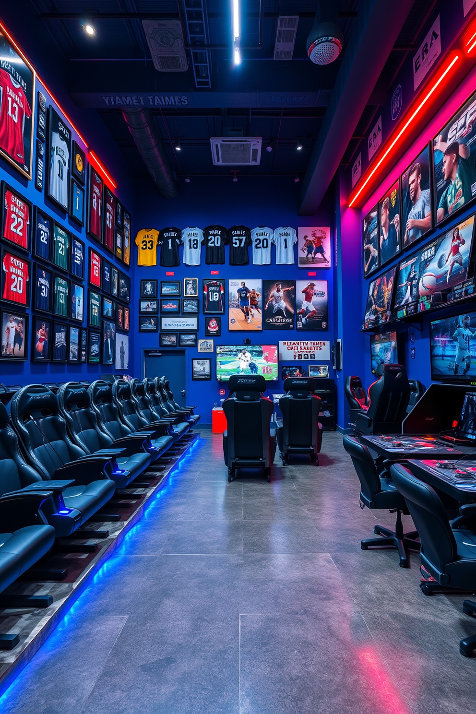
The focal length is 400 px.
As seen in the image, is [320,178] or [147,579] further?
[320,178]

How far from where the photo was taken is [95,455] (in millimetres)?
3115

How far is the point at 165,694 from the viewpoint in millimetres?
1577

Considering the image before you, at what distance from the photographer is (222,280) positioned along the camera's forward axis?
1016 cm

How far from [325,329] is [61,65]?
7379mm

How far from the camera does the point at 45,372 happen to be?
5.50 meters

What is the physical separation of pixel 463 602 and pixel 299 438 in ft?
12.2

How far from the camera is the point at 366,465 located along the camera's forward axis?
2.86 metres

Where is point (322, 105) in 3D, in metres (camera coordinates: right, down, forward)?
(1.41, -4.20, 6.62)

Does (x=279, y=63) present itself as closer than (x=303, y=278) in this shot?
Yes

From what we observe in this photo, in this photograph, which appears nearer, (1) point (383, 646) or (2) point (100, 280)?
(1) point (383, 646)

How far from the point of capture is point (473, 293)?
13.1 feet

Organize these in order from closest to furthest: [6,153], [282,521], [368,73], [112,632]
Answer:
[112,632], [282,521], [6,153], [368,73]

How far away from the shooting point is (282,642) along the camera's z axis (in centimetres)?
190

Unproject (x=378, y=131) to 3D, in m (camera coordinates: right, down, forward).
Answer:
(2.47, -3.96, 6.98)

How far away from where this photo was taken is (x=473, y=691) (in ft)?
5.28

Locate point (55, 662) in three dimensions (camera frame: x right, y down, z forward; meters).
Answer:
(-0.82, 1.37, 1.77)

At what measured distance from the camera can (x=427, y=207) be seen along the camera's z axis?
5.45 meters

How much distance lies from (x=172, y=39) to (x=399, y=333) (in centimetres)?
552

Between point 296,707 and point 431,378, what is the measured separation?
481 centimetres

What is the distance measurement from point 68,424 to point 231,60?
19.4 feet

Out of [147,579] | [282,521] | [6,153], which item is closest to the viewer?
[147,579]

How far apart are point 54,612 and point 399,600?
1893mm
